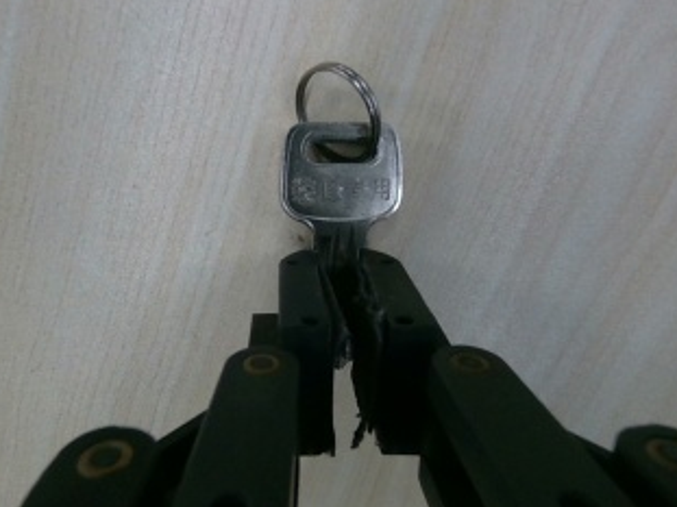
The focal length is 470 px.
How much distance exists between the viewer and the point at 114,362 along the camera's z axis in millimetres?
111

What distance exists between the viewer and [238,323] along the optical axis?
111 millimetres

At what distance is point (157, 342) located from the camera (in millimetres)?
111

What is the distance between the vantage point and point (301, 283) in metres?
0.085

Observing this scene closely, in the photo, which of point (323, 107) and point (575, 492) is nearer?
point (575, 492)

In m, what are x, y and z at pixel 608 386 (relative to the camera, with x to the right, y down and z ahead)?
(0.066, 0.033, 0.122)

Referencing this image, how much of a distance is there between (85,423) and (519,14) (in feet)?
0.452

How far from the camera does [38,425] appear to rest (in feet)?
0.373

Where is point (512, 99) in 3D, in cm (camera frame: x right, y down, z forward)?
(3.7, -3.3, 10.4)

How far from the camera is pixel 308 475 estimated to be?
0.399 feet

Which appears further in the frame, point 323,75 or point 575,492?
point 323,75

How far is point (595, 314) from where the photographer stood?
117 mm

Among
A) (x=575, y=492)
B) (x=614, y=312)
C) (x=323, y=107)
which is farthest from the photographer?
(x=614, y=312)

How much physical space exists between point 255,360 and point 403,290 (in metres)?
0.028

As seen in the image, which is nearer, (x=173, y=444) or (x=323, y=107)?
(x=173, y=444)

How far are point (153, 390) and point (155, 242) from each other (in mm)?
38

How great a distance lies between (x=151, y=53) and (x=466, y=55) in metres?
0.066

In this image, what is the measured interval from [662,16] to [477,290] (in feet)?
0.222

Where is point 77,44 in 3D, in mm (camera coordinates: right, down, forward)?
(-55, -44, 95)

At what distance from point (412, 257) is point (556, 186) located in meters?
0.035

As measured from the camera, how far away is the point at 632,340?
0.119 m

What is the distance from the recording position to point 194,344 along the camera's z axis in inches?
4.39

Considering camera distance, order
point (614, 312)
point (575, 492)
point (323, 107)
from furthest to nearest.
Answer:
point (614, 312)
point (323, 107)
point (575, 492)
